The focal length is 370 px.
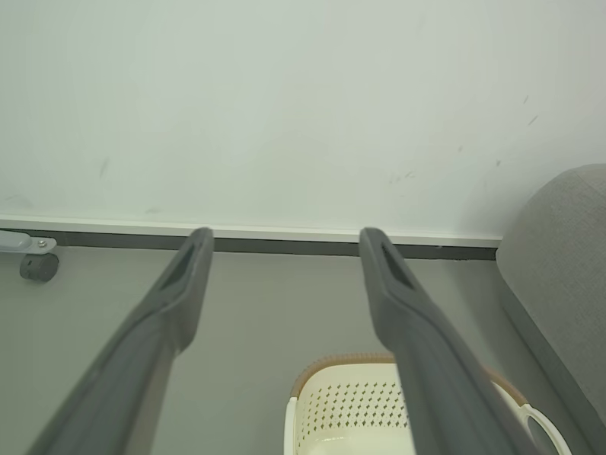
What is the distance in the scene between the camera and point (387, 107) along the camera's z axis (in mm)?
632

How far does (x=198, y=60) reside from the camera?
55.2 cm

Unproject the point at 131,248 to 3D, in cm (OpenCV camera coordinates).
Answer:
(-34.8, 4.1, 73.0)

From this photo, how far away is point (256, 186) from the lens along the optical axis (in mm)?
690

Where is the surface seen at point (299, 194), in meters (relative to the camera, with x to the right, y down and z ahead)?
(-0.005, -0.064, 0.710)

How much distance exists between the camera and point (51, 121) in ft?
1.881

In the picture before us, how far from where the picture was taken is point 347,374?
47.2 cm

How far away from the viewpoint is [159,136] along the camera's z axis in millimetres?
611

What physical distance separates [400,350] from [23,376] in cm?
63.1

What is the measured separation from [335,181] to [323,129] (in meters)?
0.105

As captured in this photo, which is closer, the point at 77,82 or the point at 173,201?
the point at 77,82

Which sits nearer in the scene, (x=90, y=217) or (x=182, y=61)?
(x=182, y=61)

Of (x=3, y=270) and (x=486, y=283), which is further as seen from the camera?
(x=486, y=283)

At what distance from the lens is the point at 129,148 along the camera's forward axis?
2.022 feet

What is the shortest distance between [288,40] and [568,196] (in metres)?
0.490

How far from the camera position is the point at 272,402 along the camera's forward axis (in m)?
0.544

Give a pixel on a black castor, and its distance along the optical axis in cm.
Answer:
(39, 265), 60.9 cm
